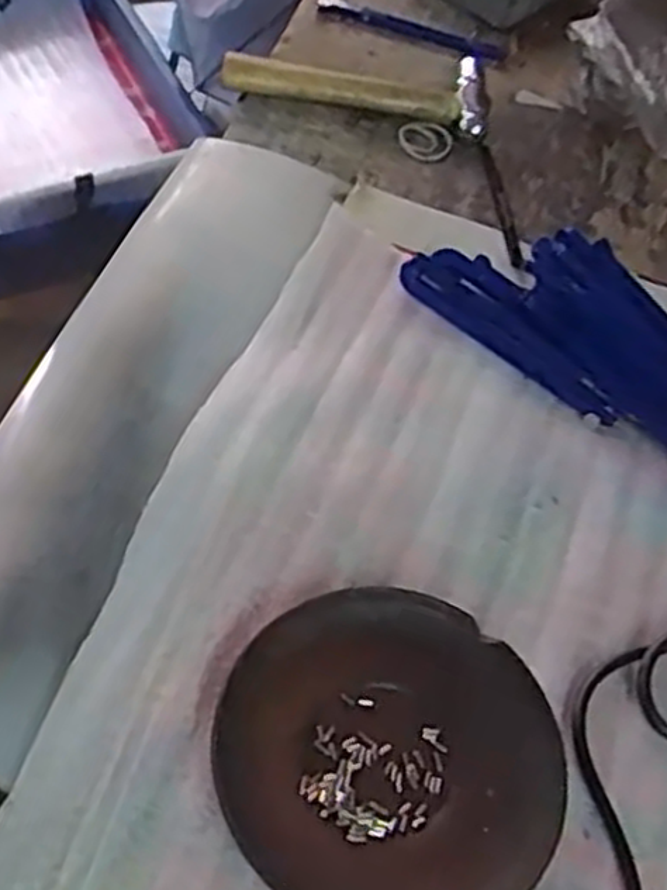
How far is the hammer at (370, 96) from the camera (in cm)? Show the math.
Opposite edges: (222, 84), (484, 89)
True span across the line of sight ≈ 15.3 cm
Span in pixels = √((484 - 222)² + (89 - 84)²) = 262 px
Focal length ≈ 970 px
Distance from the camera = focal length × true span / span in pixels = 970 × 15.3 / 262 = 56.6 cm
